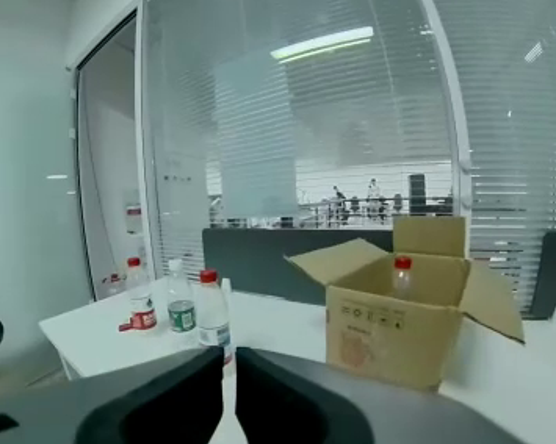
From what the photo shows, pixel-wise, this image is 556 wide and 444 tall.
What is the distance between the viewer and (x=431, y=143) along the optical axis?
640mm

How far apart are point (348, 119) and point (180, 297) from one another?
705mm

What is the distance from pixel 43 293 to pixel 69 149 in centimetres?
111.8

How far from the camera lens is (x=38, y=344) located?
973 mm

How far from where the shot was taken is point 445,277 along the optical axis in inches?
19.62

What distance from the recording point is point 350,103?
2.339ft

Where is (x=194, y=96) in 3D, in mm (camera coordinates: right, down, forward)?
(-340, -555, 914)

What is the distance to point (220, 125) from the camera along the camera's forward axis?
893 mm

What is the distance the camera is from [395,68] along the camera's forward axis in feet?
2.102

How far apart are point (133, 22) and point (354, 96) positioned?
1.496 m

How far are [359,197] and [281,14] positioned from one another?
0.724 m

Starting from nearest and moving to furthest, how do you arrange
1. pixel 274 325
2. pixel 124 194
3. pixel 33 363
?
pixel 274 325 < pixel 33 363 < pixel 124 194

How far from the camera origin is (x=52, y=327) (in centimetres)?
49.2

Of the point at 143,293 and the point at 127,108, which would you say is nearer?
the point at 143,293

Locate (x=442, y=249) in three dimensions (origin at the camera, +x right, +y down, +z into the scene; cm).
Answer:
(37.8, 5.8, 50.5)

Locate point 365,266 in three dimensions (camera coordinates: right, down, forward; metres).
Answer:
(0.186, 0.092, 0.493)

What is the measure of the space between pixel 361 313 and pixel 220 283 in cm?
66.8

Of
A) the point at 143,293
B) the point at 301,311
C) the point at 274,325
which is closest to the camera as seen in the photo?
the point at 143,293

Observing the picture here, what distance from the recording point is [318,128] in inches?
30.08

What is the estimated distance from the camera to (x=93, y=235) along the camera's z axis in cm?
171.4

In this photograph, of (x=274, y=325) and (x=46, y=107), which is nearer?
(x=274, y=325)

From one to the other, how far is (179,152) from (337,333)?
96.0cm

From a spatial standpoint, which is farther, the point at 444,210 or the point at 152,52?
the point at 152,52
